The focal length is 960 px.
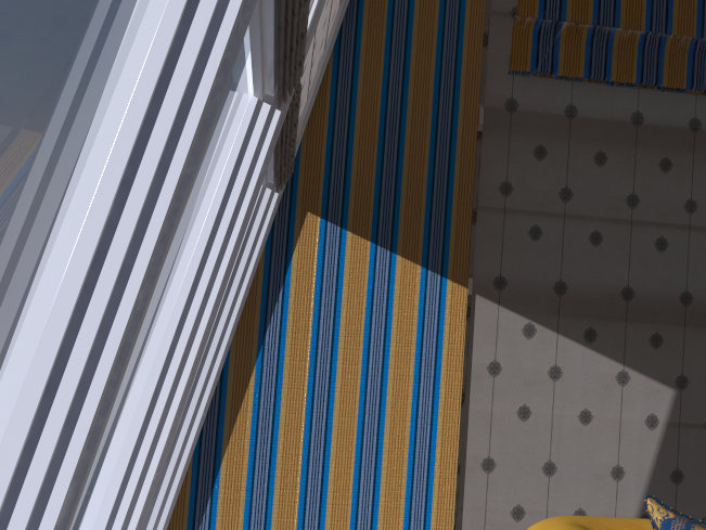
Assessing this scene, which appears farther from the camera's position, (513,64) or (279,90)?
(513,64)

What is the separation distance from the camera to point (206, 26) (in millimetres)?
1653

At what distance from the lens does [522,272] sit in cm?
479

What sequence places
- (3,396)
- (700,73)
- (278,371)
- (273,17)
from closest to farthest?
(273,17)
(278,371)
(700,73)
(3,396)

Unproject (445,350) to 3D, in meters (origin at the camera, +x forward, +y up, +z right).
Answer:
(4.68, -0.42, 0.45)

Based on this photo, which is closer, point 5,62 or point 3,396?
point 3,396

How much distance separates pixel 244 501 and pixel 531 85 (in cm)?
251

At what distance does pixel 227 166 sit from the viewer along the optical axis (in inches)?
124

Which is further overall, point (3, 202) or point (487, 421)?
point (3, 202)

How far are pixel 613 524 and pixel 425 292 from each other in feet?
5.38

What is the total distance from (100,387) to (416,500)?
3.23 meters

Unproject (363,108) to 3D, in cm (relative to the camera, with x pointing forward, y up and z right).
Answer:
(478, 76, 5)

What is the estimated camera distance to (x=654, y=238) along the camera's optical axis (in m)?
4.86

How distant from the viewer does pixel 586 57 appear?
192 inches

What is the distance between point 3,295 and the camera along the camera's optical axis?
834 inches

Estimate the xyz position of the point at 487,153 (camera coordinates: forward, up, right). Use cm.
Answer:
(484, 56, 67)

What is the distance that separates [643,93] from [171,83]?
150 inches

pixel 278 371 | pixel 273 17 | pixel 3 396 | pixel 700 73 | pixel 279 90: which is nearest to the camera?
pixel 273 17

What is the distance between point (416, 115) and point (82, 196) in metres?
2.11

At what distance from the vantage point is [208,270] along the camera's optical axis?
3107mm

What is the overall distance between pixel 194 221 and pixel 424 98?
3.38 metres

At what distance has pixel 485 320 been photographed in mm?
4744

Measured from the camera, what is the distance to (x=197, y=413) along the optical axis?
14.6ft
